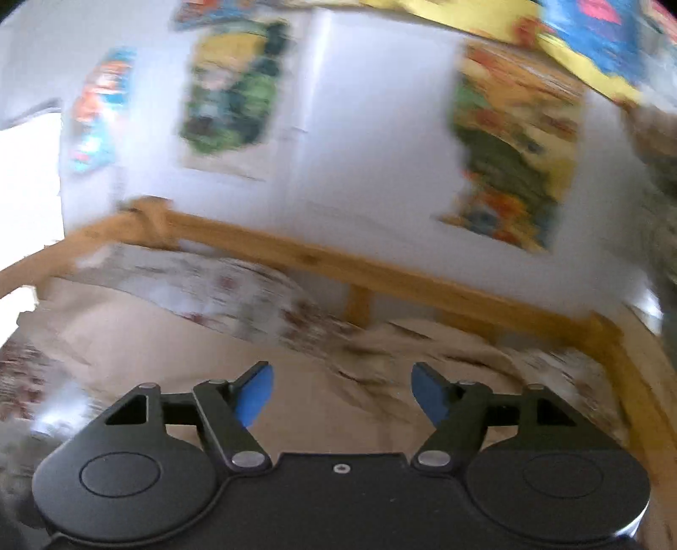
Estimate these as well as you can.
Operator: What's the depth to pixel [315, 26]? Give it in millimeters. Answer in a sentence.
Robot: The z-distance from the camera to pixel [315, 26] is 469 mm.
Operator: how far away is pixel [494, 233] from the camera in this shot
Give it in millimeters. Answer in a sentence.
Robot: Along the camera's viewing axis, pixel [494, 233] is 572 mm out.
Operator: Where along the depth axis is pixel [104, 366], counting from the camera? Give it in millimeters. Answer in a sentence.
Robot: The distance between the lens and pixel [104, 366] is 403 mm.
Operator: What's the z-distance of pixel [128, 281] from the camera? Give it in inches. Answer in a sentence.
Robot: Pixel [128, 281] lies at roughly 19.8 in from the camera.
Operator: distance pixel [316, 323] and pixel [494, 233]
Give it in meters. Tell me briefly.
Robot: Straight-line distance, pixel [316, 323] to pixel [494, 233]: 0.404 m.
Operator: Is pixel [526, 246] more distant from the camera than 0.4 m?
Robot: Yes
